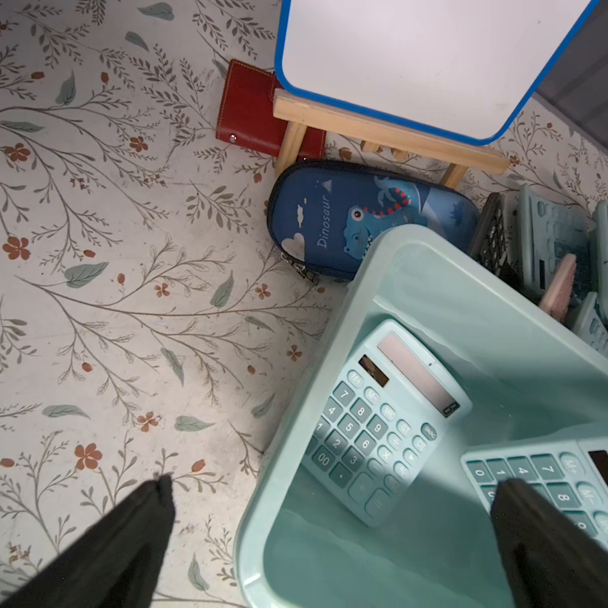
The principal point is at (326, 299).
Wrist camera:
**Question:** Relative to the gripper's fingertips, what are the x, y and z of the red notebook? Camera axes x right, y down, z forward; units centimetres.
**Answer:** (-7.5, -20.8, 23.2)

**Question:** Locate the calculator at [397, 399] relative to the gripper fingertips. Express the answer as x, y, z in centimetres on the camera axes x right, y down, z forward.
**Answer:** (6.4, 3.3, 21.9)

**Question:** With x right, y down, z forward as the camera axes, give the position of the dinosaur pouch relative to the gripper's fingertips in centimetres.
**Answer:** (0.9, -13.9, 22.8)

